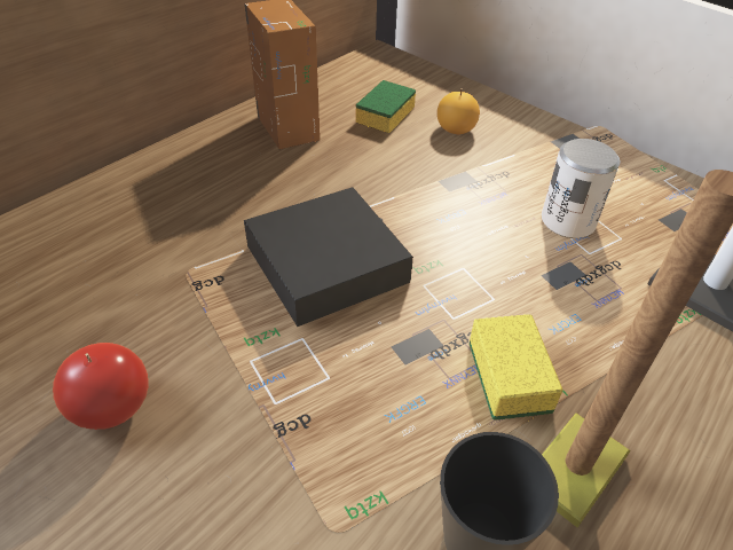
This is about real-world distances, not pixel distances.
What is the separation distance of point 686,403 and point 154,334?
22.14 inches

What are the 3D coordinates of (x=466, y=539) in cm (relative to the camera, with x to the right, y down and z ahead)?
(7.2, 19.1, 44.3)

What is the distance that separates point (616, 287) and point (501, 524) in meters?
0.345

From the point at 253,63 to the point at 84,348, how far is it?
51.1 cm

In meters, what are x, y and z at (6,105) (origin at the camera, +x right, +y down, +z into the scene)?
(-0.424, -0.200, 0.758)

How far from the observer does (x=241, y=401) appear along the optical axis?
2.015ft

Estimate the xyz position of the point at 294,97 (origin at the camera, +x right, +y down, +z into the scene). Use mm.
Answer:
(-100, -249, 875)

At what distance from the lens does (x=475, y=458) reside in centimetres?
49.9

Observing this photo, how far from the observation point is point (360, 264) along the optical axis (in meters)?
0.690

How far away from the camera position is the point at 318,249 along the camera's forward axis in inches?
27.80

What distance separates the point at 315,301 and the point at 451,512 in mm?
293

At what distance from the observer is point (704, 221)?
33.8cm

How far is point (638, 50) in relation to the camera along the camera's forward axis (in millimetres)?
939

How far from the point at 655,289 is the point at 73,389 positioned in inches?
18.57

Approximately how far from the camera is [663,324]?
0.397 metres

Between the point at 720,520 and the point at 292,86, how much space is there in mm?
716

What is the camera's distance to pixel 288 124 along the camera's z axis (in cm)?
89.9

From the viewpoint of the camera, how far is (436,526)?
52.8cm

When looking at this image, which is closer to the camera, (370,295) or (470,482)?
(470,482)
